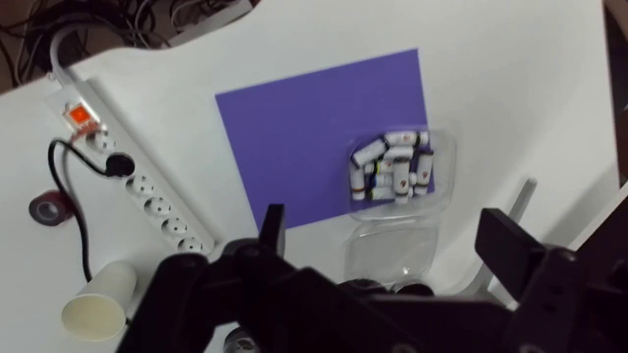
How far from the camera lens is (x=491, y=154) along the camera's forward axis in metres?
0.648

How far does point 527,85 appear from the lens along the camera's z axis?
0.613m

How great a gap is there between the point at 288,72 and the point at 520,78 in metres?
0.391

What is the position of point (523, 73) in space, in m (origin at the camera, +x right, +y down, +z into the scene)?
(0.348, -0.176, 0.605)

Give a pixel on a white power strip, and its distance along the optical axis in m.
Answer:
(147, 181), 0.551 m

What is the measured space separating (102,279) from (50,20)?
98.6 cm

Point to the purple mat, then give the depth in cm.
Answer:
[294, 143], 58.7 cm

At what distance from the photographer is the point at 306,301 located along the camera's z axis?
86 millimetres

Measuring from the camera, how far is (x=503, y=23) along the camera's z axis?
571 mm

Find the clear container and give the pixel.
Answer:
[447, 171]

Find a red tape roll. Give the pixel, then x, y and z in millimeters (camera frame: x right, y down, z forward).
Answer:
(48,208), at (-408, 46, 550)

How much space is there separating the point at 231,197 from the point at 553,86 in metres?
0.584

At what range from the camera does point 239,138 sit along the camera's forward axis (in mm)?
573

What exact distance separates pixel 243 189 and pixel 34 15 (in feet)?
3.402

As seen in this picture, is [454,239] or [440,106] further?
[454,239]

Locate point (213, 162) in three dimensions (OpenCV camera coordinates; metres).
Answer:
(-0.165, -0.026, 0.581)

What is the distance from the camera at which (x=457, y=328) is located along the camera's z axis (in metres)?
0.086

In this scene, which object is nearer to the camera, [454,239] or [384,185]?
[384,185]

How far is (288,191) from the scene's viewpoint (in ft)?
2.014

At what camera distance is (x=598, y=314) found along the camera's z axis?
0.114 metres

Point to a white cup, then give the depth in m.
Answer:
[95, 309], 0.542 m

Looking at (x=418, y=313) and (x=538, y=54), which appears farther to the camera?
(x=538, y=54)
